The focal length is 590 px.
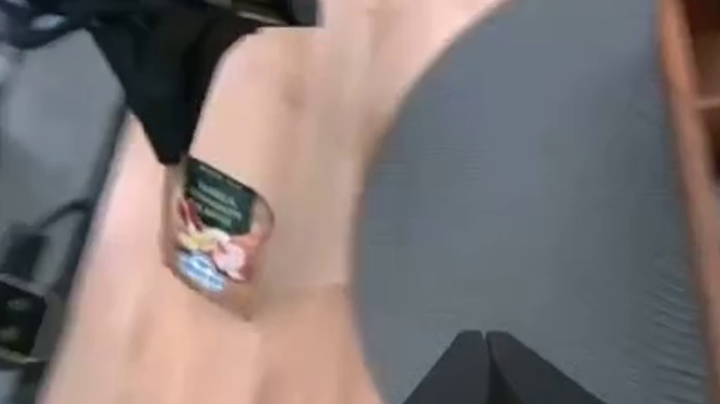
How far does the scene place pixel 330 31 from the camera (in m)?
0.428

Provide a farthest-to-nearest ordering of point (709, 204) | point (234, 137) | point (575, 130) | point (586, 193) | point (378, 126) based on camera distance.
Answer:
1. point (234, 137)
2. point (378, 126)
3. point (575, 130)
4. point (586, 193)
5. point (709, 204)

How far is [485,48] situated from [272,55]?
6.36 inches

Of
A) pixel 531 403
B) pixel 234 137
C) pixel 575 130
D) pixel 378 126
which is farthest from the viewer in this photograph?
pixel 234 137

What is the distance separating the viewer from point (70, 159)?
2.018 meters

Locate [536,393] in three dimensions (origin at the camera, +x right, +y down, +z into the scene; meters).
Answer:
(0.023, 0.025, 0.074)

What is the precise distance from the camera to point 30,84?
240.4 cm

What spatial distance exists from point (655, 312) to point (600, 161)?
0.083m

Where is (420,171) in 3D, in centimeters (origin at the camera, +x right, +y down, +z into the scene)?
(3.4, -1.6, 32.6)

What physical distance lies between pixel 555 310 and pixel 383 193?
0.118m

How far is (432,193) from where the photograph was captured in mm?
315

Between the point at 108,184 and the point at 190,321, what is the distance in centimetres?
14.9

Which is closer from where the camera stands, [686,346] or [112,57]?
[686,346]

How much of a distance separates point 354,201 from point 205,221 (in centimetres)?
8.2

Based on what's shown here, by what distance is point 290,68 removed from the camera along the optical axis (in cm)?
42.5

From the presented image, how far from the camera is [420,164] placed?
1.079 ft

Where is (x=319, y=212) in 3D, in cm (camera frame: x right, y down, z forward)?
(-2.2, 0.6, 34.3)

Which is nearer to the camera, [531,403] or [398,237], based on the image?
[531,403]

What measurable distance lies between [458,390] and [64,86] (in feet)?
8.161

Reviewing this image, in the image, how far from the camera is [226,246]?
0.973 ft

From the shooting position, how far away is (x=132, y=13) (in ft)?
0.883

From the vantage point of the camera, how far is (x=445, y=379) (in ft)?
0.260

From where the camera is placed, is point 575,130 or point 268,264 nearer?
point 575,130
